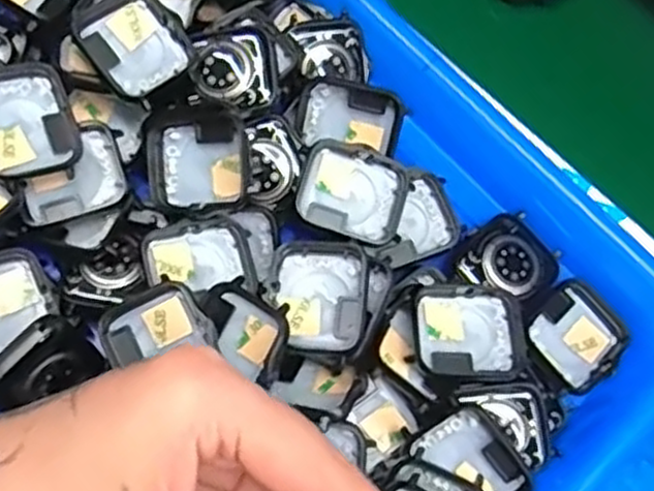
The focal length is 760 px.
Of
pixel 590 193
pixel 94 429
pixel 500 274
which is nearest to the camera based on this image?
pixel 94 429

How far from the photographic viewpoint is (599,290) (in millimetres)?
327

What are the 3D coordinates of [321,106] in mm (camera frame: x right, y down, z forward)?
(-2, -58, 319)

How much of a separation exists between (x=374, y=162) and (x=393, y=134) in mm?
15

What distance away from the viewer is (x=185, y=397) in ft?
0.62

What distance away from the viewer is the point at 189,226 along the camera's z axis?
0.30 m

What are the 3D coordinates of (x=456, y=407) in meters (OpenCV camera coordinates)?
(0.049, 0.061, 0.288)

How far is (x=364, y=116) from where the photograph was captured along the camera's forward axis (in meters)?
0.32

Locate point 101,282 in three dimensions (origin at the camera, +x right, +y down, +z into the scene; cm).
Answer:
(-8.7, 1.4, 28.8)

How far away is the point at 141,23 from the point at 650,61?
0.33 m

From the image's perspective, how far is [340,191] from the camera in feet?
1.02

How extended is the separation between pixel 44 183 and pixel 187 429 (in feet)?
0.49

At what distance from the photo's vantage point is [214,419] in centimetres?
18.7

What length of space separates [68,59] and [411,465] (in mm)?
209

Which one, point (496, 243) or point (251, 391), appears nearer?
point (251, 391)

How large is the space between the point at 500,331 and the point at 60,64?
0.20 metres

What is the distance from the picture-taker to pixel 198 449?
188 mm

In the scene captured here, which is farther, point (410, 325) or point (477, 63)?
point (477, 63)

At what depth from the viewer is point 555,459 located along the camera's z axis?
0.985 ft

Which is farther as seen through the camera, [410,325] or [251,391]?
[410,325]

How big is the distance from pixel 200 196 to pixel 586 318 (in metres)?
0.17

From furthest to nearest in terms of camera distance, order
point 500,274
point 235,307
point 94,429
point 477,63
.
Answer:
1. point 477,63
2. point 500,274
3. point 235,307
4. point 94,429

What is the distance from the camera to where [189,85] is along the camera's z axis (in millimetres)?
301
